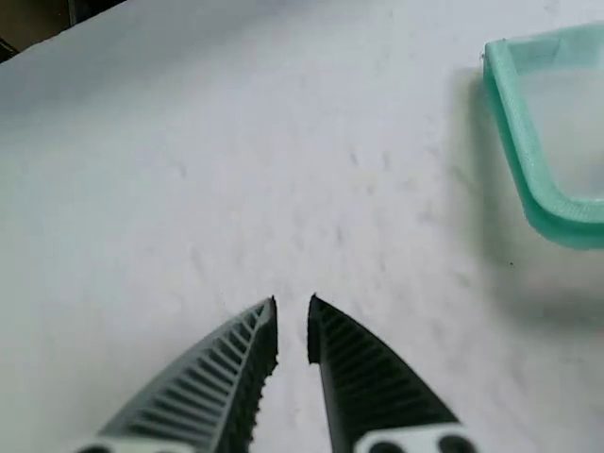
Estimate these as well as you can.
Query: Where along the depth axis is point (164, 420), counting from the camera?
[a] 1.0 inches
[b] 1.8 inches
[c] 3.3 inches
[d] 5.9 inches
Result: c
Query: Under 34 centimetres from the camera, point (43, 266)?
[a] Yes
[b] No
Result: a
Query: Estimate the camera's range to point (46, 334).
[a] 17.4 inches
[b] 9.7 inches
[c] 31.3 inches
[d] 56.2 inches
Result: b
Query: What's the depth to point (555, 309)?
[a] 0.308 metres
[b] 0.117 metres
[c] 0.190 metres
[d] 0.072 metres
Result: c
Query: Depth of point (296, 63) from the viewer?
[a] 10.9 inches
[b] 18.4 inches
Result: a
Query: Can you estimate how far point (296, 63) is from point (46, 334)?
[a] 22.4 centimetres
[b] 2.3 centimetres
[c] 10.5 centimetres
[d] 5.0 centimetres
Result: a
